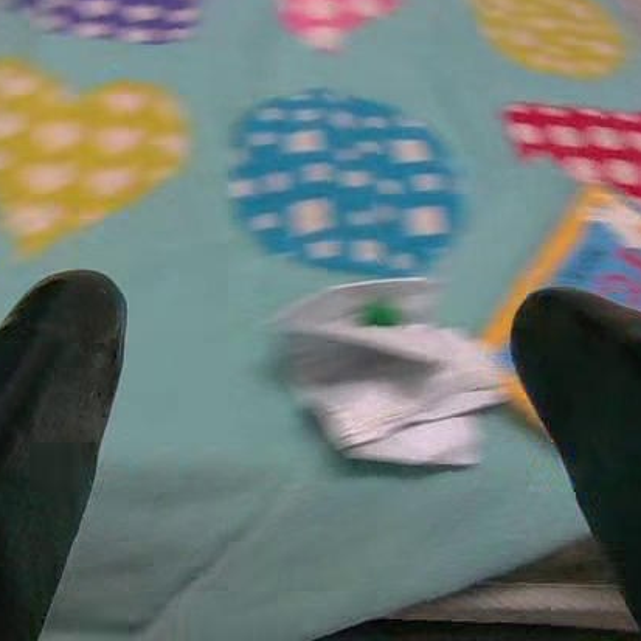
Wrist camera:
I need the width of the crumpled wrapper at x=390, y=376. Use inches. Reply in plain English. The width across the crumpled wrapper at x=390, y=376 works out to 3.7 in.
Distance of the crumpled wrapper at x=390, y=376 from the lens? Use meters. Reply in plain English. The distance between the lens and the crumpled wrapper at x=390, y=376 is 0.255 m.
